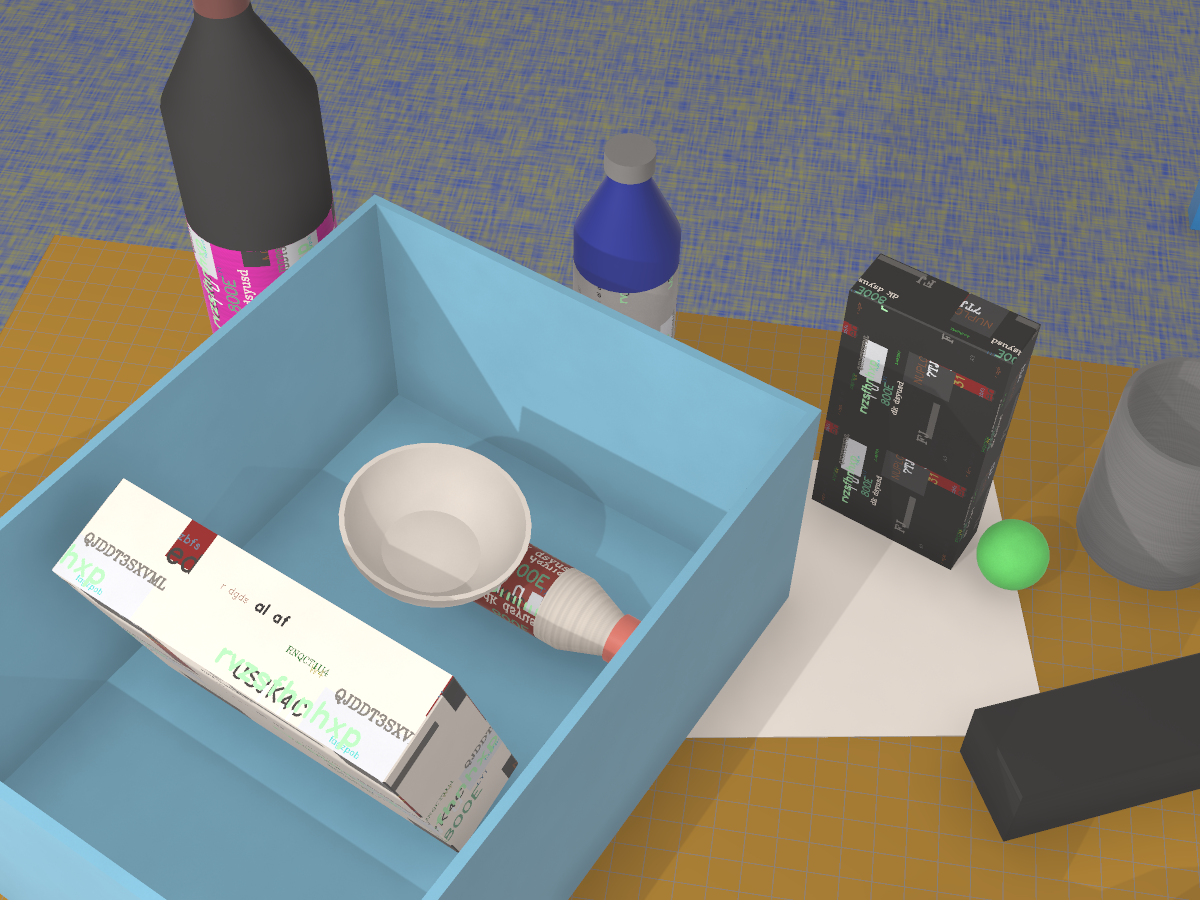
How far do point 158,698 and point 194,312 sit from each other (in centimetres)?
31.5

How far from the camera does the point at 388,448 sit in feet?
3.49

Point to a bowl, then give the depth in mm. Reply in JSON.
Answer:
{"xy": [434, 524], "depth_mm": 958}

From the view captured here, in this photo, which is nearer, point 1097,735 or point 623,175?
point 1097,735

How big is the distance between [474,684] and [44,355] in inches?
15.76

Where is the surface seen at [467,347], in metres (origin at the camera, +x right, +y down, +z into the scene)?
(-0.081, -0.063, 1.010)

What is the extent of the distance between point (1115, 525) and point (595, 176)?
5.054ft

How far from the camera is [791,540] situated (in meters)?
0.94

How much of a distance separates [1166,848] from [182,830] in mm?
532

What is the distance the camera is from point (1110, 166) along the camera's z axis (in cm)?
245.7

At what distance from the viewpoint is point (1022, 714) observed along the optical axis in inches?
35.07

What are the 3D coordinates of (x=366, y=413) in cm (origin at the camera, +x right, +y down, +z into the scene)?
(-15.1, -2.4, 106.8)

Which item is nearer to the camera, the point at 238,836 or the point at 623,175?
the point at 238,836

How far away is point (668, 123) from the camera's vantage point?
250.7 cm

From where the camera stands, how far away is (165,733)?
3.037 ft

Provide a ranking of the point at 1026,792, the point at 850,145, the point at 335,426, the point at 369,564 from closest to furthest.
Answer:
the point at 1026,792, the point at 369,564, the point at 335,426, the point at 850,145

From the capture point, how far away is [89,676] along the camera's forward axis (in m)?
0.93

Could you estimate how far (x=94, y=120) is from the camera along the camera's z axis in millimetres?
2491
